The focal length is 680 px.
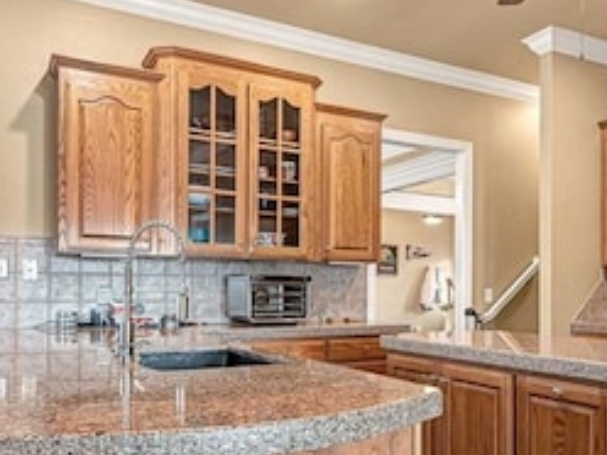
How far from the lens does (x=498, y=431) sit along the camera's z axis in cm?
245

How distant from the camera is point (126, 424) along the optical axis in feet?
3.93

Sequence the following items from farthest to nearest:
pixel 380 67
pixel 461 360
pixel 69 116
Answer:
pixel 380 67 > pixel 69 116 > pixel 461 360

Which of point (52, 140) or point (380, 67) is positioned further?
point (380, 67)

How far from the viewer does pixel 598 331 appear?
14.3 ft

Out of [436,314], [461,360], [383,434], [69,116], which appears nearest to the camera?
[383,434]

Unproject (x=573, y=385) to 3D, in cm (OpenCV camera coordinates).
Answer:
(91, 53, 214)

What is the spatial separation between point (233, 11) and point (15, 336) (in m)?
2.39

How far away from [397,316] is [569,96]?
5752mm

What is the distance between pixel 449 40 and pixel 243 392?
153 inches

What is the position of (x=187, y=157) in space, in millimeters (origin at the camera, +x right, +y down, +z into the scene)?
(-628, -373, 4025)

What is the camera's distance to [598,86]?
4811mm

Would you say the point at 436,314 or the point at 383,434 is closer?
the point at 383,434

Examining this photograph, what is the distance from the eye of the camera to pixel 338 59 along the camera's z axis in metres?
4.99

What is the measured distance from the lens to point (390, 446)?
1.46 m

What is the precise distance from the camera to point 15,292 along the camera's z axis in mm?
3967

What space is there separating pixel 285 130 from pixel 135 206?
3.40ft

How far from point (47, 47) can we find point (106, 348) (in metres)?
2.25

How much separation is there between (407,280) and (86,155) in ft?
21.9

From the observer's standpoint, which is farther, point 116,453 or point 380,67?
point 380,67

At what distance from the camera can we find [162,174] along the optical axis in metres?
3.97

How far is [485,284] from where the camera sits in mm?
5338

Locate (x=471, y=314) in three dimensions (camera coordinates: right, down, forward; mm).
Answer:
(1306, 679, 5081)
